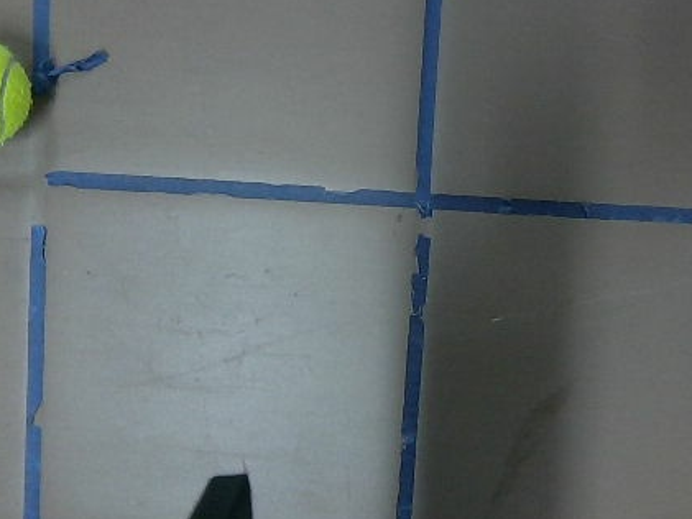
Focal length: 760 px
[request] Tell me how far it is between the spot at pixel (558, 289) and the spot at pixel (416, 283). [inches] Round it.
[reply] 4in.
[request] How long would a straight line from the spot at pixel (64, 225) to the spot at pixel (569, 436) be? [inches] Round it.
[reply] 14in.
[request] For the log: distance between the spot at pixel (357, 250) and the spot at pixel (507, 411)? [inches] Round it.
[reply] 6in.
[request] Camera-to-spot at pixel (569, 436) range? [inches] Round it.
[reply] 20in.
